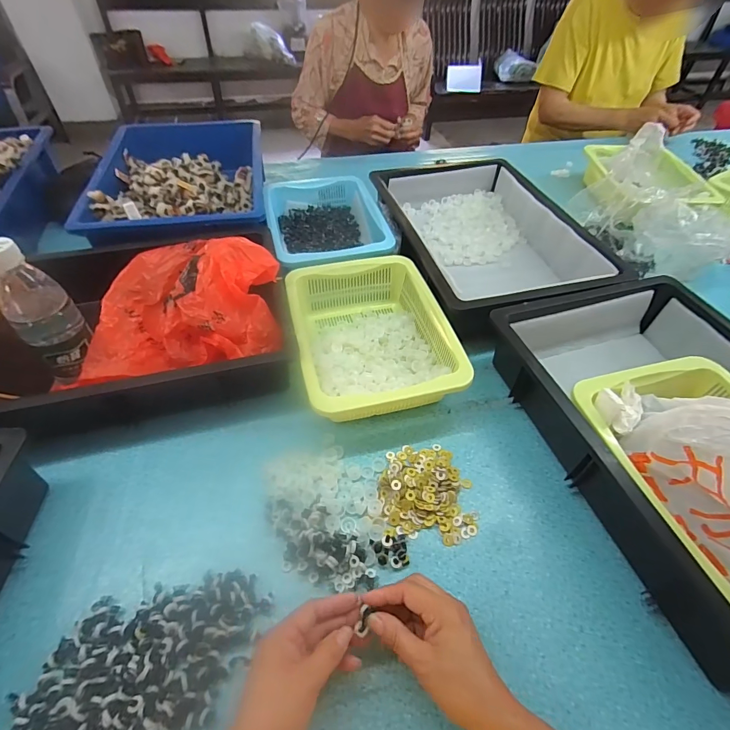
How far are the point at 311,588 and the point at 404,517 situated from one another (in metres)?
0.12

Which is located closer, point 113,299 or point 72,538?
point 72,538

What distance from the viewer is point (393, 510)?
448 mm

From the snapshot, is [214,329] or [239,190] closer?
[214,329]

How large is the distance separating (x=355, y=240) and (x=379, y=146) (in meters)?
0.69

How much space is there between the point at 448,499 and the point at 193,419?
0.34 metres

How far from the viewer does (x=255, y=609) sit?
383 millimetres

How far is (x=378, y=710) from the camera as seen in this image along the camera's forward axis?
340 millimetres

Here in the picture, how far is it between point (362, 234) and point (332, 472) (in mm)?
520

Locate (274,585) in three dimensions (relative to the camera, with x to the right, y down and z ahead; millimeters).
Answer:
(-90, 219, 398)

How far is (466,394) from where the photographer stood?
57.1 centimetres

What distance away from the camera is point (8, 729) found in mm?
320

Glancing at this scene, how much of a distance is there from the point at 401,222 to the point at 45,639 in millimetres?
718

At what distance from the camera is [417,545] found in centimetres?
43.2

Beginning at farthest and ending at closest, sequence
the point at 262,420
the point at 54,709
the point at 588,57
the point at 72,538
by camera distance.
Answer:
1. the point at 588,57
2. the point at 262,420
3. the point at 72,538
4. the point at 54,709

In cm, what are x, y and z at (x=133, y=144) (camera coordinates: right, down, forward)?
(-59.3, -56.5, 102.6)

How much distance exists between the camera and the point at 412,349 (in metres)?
0.59

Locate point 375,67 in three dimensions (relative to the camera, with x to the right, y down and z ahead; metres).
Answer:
(0.032, -0.905, 1.217)

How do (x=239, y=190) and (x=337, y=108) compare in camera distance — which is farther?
(x=337, y=108)

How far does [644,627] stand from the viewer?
15.42 inches

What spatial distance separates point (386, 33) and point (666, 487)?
1.35 m

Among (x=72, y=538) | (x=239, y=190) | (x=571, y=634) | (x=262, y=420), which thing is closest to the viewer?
(x=571, y=634)

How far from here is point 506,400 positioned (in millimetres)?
562
